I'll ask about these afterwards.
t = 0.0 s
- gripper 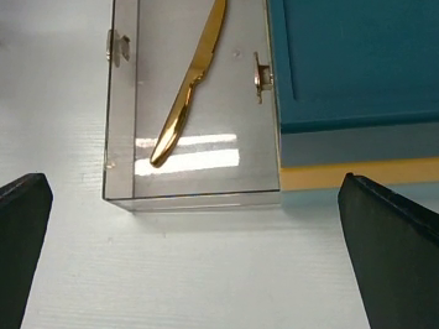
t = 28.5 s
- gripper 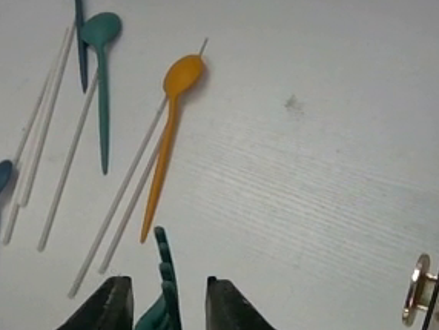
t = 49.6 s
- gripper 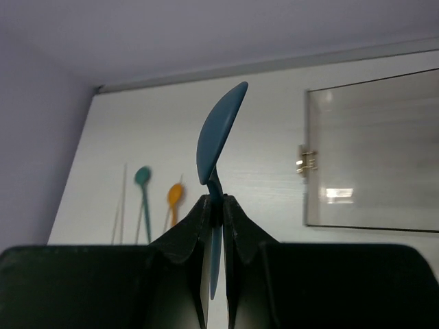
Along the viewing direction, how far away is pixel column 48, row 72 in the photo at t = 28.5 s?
61.7 cm
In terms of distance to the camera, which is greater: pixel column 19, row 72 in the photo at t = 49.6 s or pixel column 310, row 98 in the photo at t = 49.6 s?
Pixel column 19, row 72 in the photo at t = 49.6 s
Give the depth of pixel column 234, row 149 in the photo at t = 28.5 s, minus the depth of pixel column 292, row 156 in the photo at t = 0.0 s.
23.3 cm
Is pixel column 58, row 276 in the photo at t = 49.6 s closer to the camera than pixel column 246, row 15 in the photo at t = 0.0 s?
Yes
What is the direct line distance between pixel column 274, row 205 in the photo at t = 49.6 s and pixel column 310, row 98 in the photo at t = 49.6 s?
19.8 cm
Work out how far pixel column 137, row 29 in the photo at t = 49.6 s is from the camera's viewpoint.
52.7 cm
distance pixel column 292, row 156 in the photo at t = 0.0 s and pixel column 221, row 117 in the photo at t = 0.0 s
21.5 cm
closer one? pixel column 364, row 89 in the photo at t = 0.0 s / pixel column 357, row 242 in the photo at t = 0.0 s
Pixel column 357, row 242 in the photo at t = 0.0 s
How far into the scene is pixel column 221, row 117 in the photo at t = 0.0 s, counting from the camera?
48.9 cm
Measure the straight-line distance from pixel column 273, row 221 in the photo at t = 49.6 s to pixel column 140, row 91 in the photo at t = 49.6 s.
47.6 cm
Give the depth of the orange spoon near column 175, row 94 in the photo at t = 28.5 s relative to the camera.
54.1 cm
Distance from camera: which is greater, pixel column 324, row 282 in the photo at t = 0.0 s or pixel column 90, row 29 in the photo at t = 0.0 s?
Pixel column 90, row 29 in the photo at t = 0.0 s
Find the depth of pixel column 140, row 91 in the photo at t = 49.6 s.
69.2 cm
